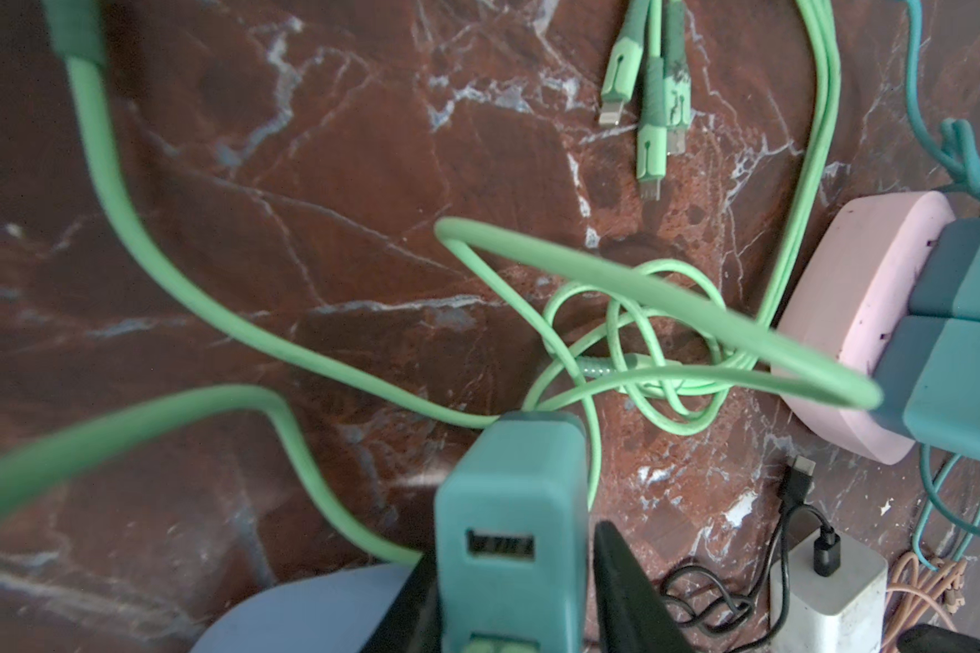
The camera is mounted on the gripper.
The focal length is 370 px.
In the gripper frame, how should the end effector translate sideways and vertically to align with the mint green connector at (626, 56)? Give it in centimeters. Go 3.0 cm right and 10.5 cm up.
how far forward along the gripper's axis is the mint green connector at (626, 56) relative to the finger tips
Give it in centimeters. Roughly 6.7 cm ahead of the tips.
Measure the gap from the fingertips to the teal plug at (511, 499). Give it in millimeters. About 36 mm.
